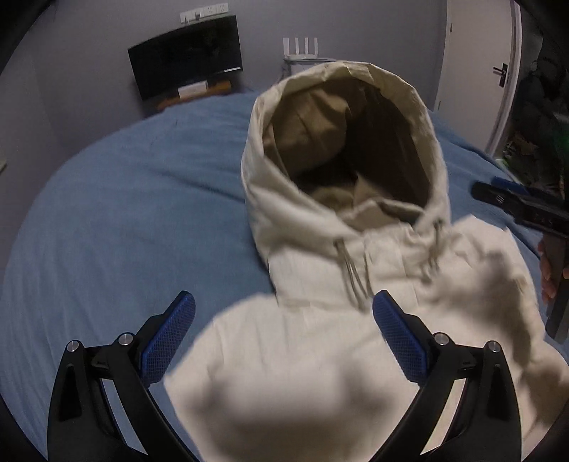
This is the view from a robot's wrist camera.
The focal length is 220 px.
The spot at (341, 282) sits 21.4 cm from the camera.
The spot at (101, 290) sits 24.2 cm from the camera.
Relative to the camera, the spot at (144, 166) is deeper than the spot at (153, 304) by 16.9 cm.
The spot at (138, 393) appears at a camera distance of 4.1 cm.
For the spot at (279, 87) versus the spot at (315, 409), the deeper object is the spot at (279, 87).
